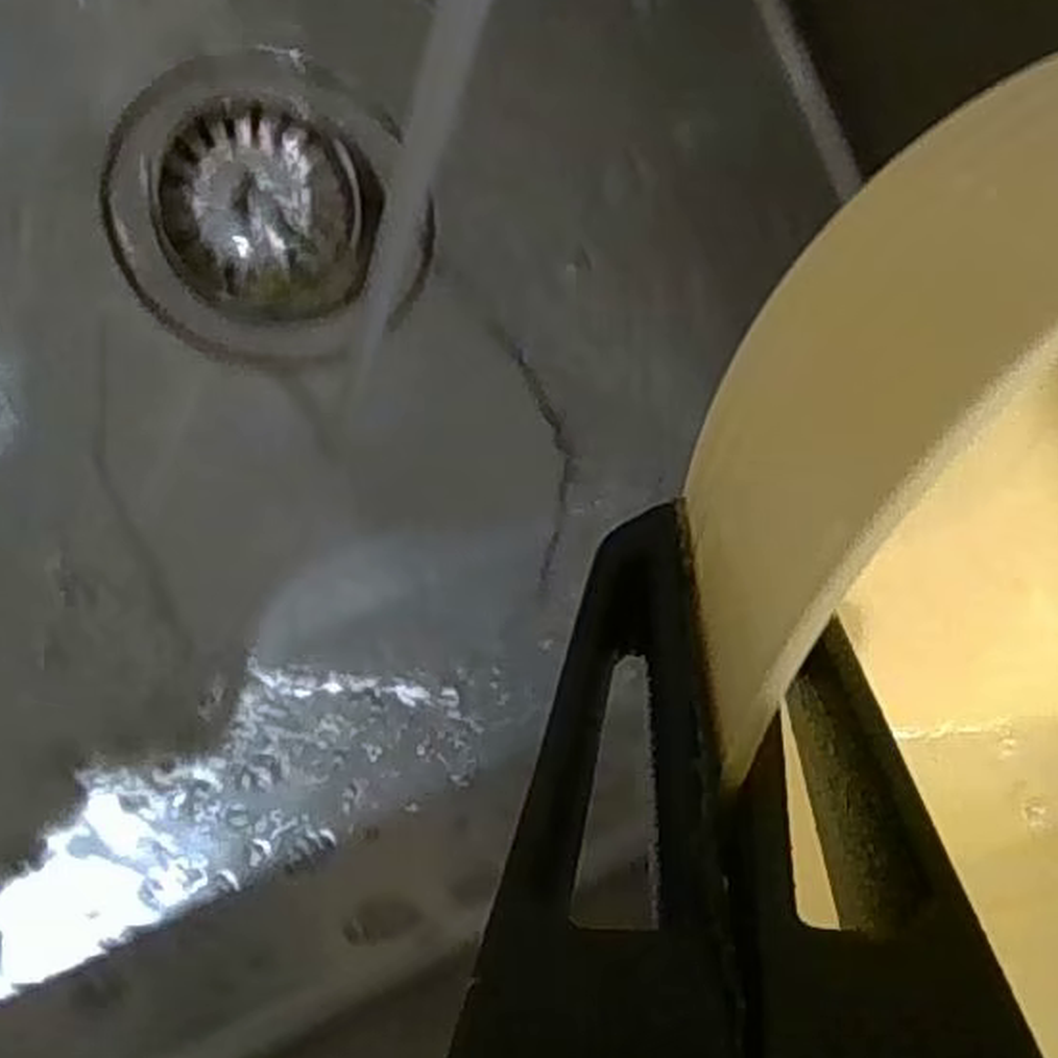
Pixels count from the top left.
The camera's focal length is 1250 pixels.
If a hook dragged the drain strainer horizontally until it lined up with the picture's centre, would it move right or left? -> Right
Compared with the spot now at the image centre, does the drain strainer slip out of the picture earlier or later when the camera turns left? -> Later
